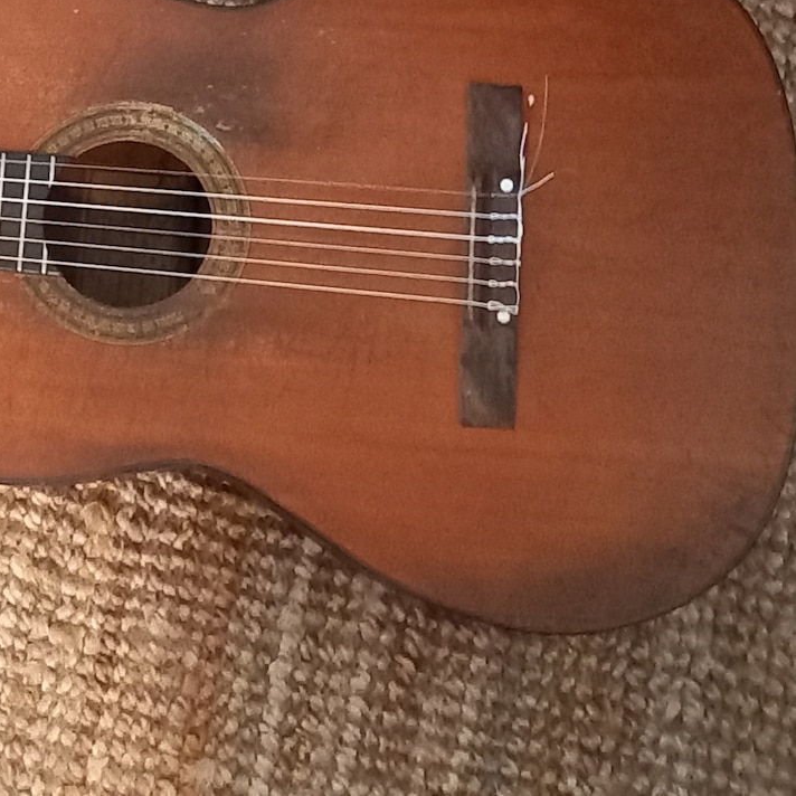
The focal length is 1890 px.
How far does the fret located at (x=24, y=215) extend at its longest? No need to be exact.
6 cm.
How wide is the sound hole, for grasping purposes? No need to be exact.
Maybe 9 cm.
Can you estimate how long the guitar bridge is? No need to be exact.
Best guess, 17 cm.
